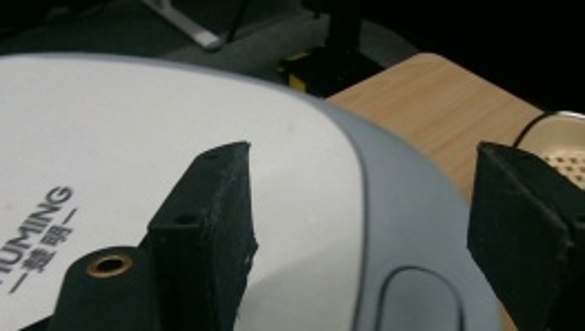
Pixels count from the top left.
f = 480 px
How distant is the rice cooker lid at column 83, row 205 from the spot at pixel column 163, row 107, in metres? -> 0.046m.
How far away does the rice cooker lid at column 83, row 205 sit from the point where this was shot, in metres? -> 0.132m.
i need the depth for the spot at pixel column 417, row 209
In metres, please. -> 0.133m.
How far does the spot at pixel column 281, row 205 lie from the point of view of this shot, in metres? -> 0.136m.
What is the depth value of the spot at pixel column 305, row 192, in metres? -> 0.139m.
